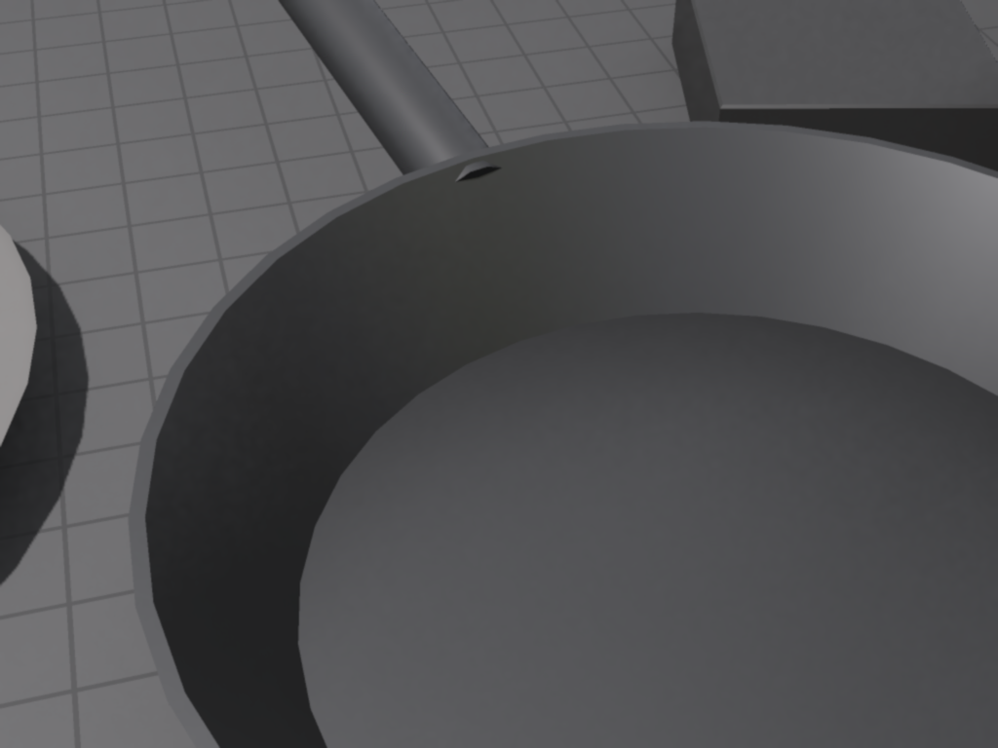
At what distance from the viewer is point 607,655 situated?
0.281m

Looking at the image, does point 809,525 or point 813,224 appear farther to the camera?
point 813,224

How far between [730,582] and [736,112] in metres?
0.152

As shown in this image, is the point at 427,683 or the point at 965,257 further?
the point at 965,257

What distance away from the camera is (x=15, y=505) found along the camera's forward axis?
0.317m

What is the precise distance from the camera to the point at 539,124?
0.445 meters

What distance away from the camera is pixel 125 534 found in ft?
1.020

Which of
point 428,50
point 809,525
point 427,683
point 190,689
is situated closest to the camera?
point 190,689

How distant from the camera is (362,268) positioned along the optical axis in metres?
0.330

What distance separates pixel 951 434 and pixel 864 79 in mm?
122

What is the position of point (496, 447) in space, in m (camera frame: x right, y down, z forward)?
(-0.001, 0.017, 0.327)

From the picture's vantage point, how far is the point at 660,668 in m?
0.279

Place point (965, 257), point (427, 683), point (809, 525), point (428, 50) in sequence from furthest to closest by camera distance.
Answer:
1. point (428, 50)
2. point (965, 257)
3. point (809, 525)
4. point (427, 683)

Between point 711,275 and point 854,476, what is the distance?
0.231ft

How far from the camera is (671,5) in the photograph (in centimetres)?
50.8

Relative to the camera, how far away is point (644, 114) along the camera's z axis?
0.450m

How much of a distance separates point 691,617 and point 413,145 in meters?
0.139

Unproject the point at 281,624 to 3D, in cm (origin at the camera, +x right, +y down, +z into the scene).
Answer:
(-4.3, 5.0, 28.0)

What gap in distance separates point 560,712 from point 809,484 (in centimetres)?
8.5

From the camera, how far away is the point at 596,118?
0.448 m

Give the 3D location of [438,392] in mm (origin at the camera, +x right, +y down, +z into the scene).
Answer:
(-15, 4, 341)

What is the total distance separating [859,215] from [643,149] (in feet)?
0.186
